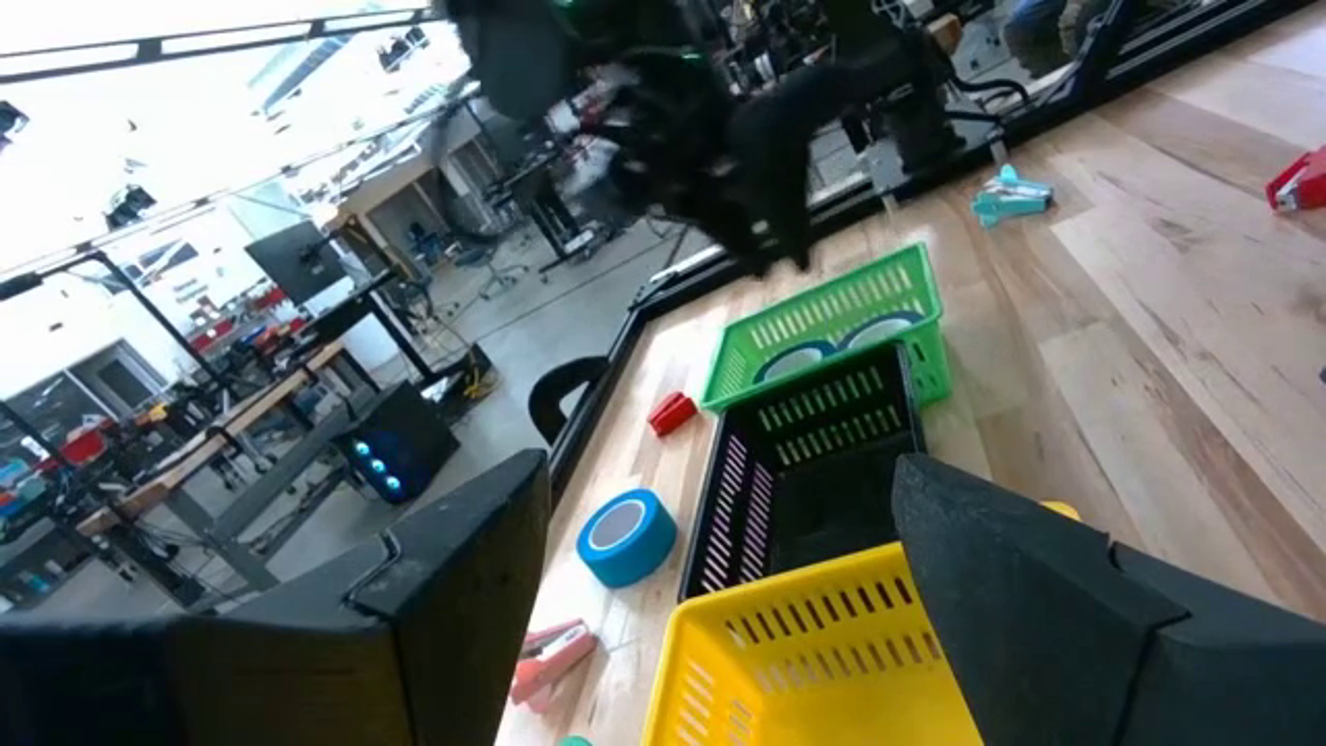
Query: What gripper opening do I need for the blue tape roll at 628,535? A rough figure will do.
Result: 6 cm
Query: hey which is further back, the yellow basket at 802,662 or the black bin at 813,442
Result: The black bin.
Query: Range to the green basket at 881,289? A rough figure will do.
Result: About 46 cm from the camera.
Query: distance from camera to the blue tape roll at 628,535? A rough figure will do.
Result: Around 41 cm.
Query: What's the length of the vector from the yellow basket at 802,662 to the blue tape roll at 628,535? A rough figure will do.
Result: Roughly 16 cm in a straight line.
